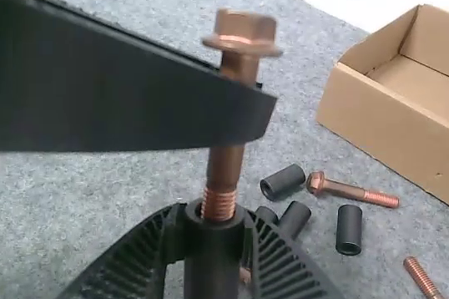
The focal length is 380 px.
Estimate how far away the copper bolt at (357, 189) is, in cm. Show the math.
Actual size ≈ 7.3 cm
Edge pixels: (307, 181), (396, 196)
Size in the image = √((396 − 307)² + (196 − 181)²) = 90 px
Distance = focal length × actual size ÷ size in the image = 380 × 7.3 ÷ 90 = 30.8 cm
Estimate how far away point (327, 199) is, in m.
0.304
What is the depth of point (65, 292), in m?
0.084
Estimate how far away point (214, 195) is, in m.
0.117
